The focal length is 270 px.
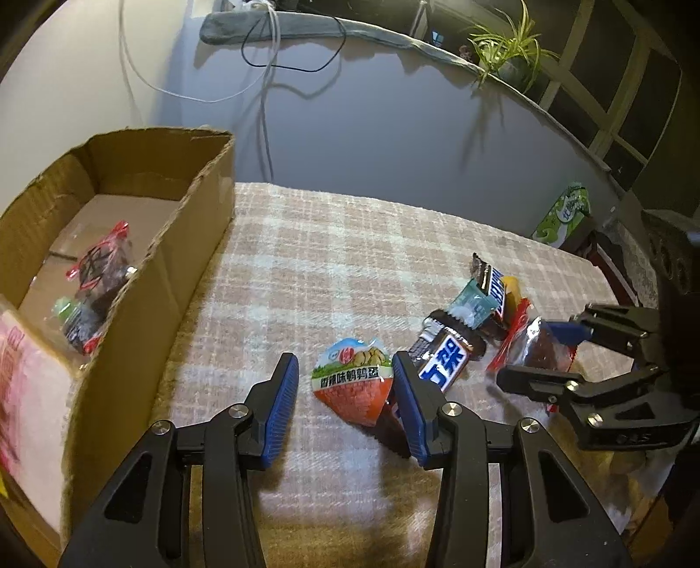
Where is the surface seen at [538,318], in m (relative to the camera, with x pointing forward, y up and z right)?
(0.143, -0.018, 0.127)

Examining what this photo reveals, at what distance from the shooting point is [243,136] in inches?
19.96

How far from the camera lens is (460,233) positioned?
24.3 centimetres

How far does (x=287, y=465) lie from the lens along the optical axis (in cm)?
10.0

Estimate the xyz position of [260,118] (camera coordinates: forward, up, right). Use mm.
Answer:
(479, 377, -183)

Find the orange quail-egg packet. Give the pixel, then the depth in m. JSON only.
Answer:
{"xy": [355, 387], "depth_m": 0.113}

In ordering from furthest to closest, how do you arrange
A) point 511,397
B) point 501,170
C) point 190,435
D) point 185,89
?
point 501,170 → point 185,89 → point 511,397 → point 190,435

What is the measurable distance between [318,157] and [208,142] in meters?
0.484

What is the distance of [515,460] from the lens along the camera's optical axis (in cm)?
5.7

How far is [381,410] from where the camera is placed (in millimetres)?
111

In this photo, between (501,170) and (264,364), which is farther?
(501,170)

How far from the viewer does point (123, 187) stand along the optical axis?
6.35 inches

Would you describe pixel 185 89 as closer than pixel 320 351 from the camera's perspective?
No

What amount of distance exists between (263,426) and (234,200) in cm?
15.8

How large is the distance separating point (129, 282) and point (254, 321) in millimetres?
79

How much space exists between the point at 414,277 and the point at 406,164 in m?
0.524

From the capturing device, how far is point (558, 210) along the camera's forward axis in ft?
2.187

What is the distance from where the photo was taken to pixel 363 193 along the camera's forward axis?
66.3cm
